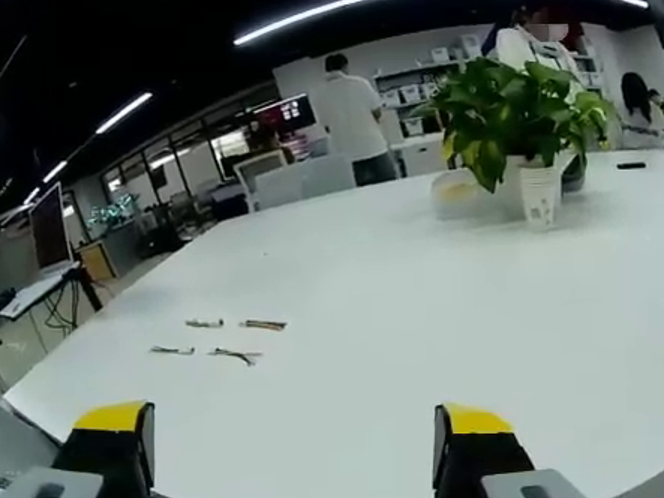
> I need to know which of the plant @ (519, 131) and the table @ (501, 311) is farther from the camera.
The farther one is the plant.
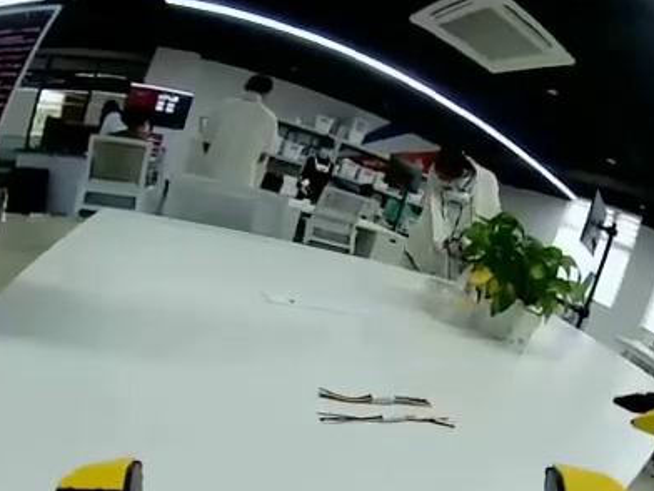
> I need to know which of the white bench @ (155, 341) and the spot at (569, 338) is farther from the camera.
The farther one is the spot at (569, 338).
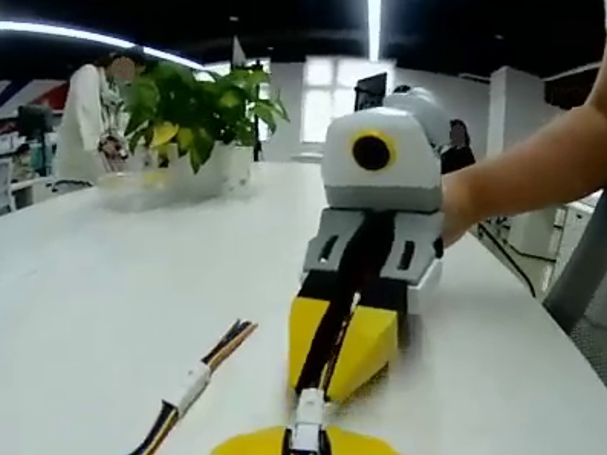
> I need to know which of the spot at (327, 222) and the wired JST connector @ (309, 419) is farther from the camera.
The farther one is the spot at (327, 222).
